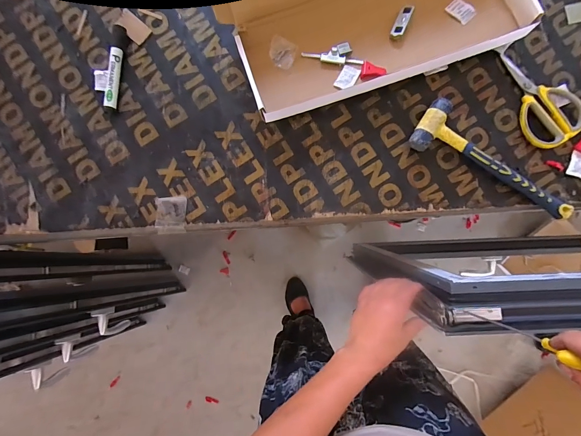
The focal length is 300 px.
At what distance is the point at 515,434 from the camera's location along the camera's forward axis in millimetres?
1188

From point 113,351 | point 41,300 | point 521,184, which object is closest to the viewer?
point 521,184

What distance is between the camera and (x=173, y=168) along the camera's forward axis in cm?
45.9

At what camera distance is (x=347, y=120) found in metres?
0.452

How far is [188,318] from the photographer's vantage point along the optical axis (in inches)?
50.62

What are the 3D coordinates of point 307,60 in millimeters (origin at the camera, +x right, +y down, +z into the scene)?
(26, -239, 453)

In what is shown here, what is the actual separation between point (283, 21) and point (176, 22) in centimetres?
16.8

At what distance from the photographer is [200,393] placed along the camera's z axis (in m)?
1.268

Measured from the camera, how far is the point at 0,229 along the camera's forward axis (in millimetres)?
461

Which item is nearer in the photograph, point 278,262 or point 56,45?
point 56,45

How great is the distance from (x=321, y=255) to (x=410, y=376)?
2.548 ft

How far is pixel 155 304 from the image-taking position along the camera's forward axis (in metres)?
1.188

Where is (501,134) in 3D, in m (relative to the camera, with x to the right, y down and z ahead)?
(0.324, -0.128, 0.459)

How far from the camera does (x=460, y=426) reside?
429 mm

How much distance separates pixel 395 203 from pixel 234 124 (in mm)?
275

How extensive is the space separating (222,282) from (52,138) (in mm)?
889

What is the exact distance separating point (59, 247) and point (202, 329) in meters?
0.621

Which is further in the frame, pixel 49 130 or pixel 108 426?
pixel 108 426

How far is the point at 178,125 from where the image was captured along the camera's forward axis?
1.513 feet

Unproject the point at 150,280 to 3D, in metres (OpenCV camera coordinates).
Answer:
(-0.473, 0.210, 1.011)

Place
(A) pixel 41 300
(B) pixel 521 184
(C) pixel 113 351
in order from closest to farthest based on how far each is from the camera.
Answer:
(B) pixel 521 184
(A) pixel 41 300
(C) pixel 113 351

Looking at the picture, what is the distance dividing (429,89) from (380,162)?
0.138 m
